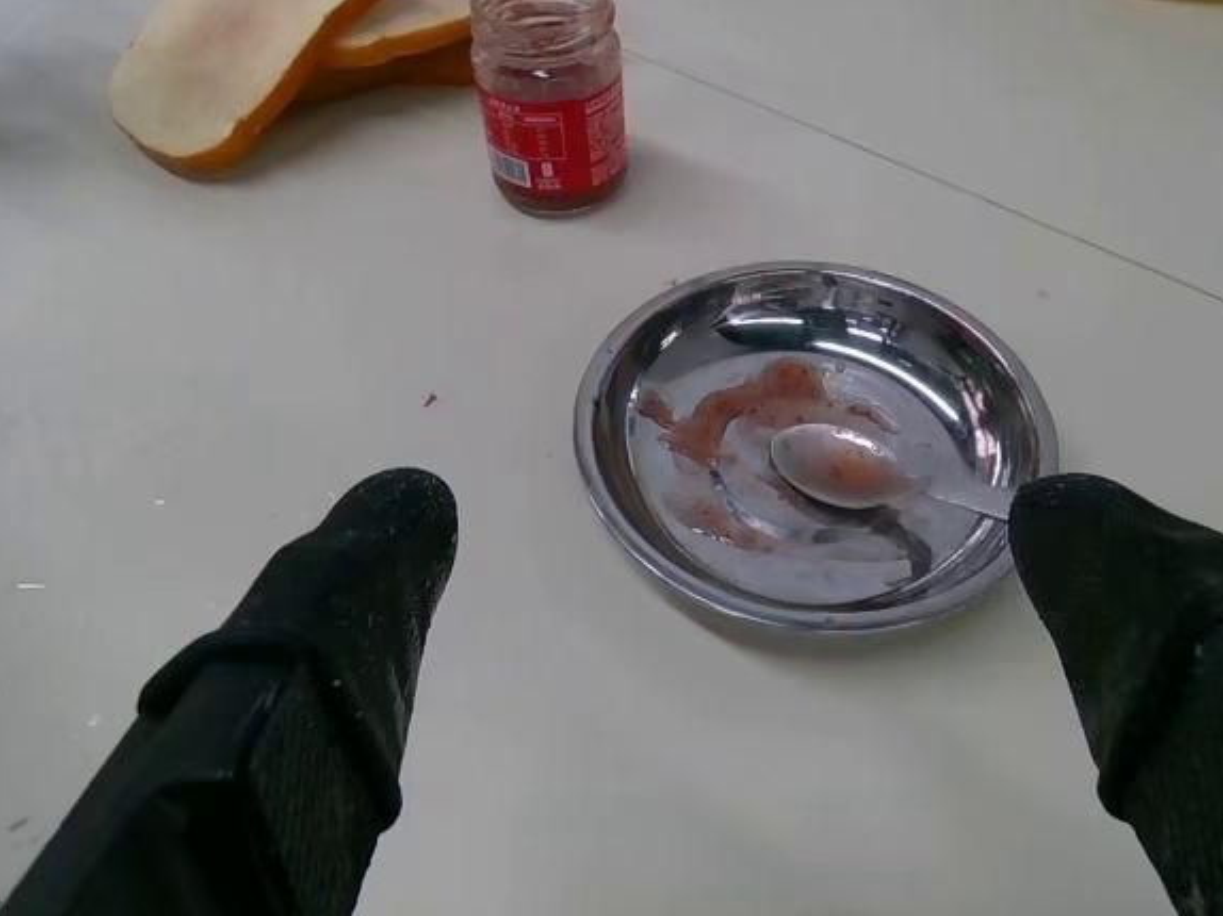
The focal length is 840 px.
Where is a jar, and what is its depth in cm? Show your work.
Location: (546, 45)
Endpoints: (479, 103), (622, 77)
Span in pixels = √((622 − 479)² + (103 − 77)²) = 145 px
Actual span ≈ 5.8 cm
Depth = focal length × actual span ÷ span in pixels = 840 × 5.8 ÷ 145 = 33.6 cm
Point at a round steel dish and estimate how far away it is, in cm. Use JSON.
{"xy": [716, 527], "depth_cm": 24.6}
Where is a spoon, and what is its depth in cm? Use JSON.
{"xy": [832, 463], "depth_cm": 26.2}
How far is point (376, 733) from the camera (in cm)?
7.1
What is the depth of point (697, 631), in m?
0.232
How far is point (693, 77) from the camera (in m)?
0.424
